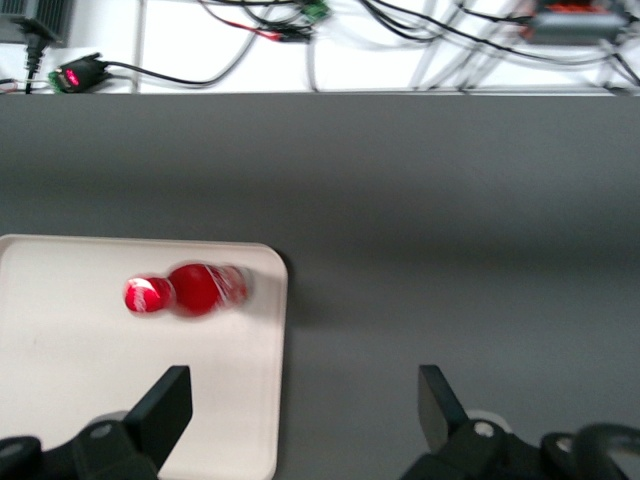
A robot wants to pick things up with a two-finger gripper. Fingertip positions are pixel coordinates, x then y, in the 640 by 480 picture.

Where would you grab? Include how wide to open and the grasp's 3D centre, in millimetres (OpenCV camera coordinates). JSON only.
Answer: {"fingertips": [[160, 263], [163, 325]], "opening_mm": 48, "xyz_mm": [-125, 41, 296]}

